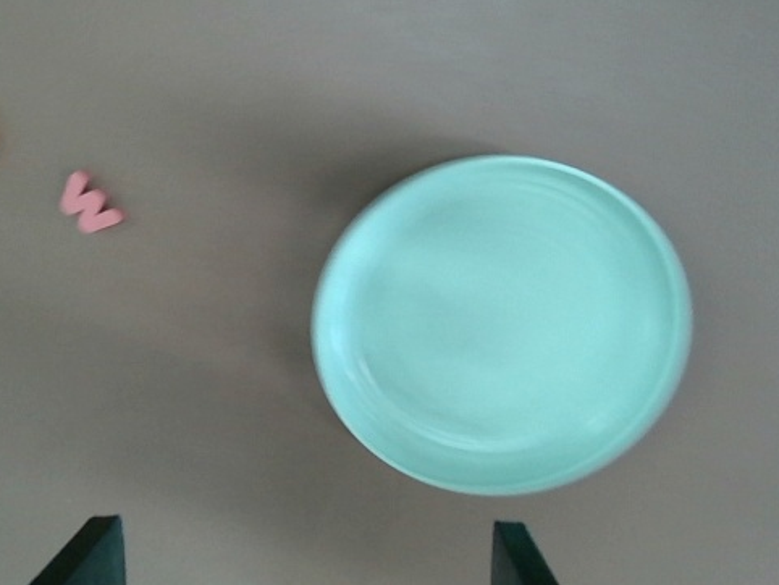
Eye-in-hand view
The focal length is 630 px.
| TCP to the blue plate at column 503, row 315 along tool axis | 196 mm. |
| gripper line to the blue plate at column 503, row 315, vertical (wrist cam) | Up: 32 mm. |
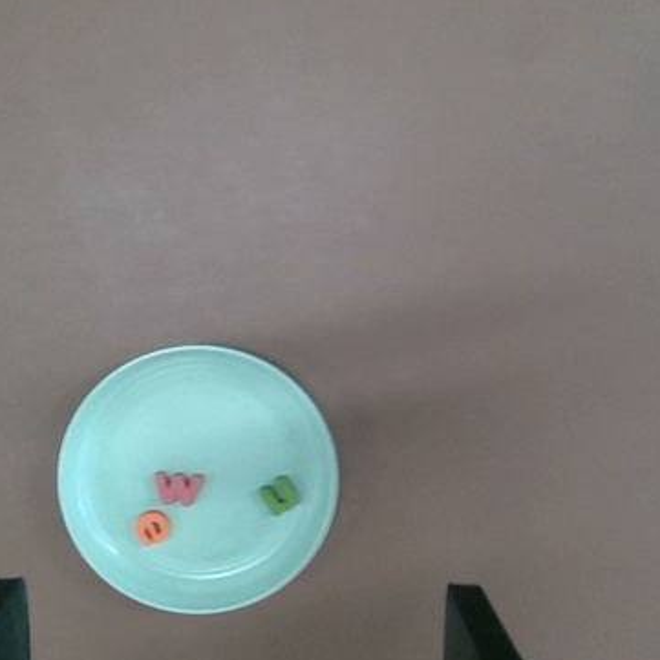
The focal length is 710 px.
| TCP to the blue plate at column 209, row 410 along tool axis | 356 mm. |
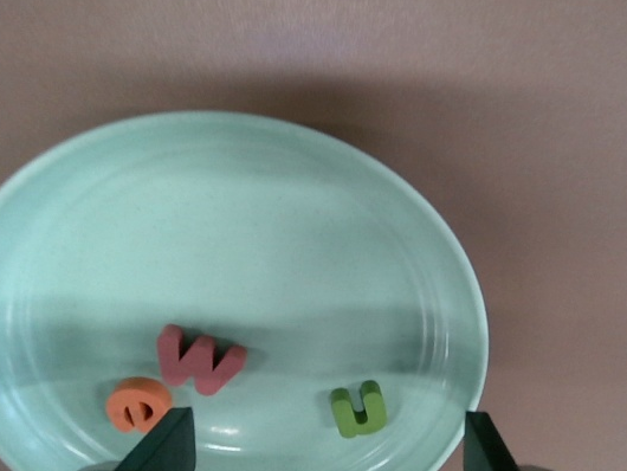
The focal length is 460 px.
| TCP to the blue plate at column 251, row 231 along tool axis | 21 mm. |
